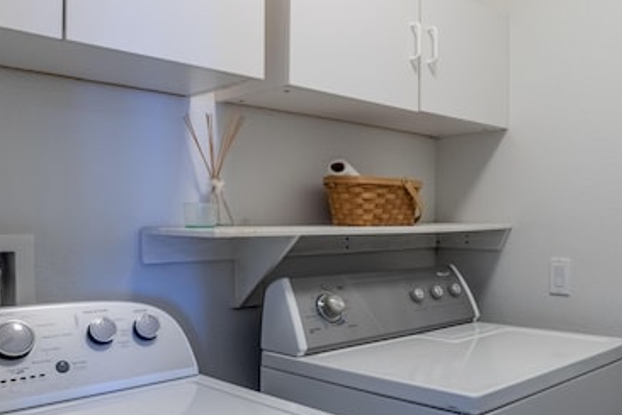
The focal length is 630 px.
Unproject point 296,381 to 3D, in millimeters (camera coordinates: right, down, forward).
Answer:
(-32, 425, 1554)

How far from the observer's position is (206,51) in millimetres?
1379

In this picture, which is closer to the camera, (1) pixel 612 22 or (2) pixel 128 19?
(2) pixel 128 19

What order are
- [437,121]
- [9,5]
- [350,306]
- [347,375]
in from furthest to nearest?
1. [437,121]
2. [350,306]
3. [347,375]
4. [9,5]

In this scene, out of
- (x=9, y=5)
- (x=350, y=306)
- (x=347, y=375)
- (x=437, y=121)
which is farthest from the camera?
(x=437, y=121)

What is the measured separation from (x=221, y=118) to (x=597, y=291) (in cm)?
125

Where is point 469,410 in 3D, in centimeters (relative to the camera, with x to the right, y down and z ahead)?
(30, 39, 118)

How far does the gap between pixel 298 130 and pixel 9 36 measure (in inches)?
34.4

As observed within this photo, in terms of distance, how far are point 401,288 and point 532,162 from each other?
65 centimetres

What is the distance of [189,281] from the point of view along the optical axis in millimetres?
1700

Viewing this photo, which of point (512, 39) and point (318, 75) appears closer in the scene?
point (318, 75)

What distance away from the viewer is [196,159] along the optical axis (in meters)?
1.72

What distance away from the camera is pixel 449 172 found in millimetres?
2348

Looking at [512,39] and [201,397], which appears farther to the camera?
[512,39]

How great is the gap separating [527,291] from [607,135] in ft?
1.91

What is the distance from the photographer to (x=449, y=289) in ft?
6.63

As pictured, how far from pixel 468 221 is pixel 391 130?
1.45ft

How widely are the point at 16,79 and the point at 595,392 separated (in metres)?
1.52

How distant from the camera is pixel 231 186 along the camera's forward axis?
1.79 metres

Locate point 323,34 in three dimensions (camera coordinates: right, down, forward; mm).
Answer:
(35, -427, 1597)

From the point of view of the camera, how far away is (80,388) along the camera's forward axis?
1.28m

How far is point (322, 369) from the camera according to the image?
1.49m

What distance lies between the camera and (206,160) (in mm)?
1734
